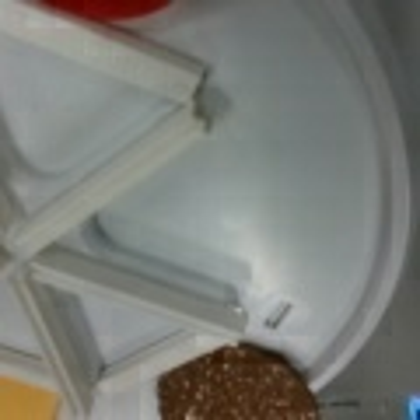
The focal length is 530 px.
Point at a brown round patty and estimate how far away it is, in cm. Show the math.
Position in the image: (243, 383)
Opposite edges: (159, 383), (302, 383)
Span in the image = 302 - 159 = 143 px
Physical span: about 6.4 cm
Distance = focal length * physical span / span in the image = 530 * 6.4 / 143 = 23.7 cm
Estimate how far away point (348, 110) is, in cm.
15.6
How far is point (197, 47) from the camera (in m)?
0.15
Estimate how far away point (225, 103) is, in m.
0.16
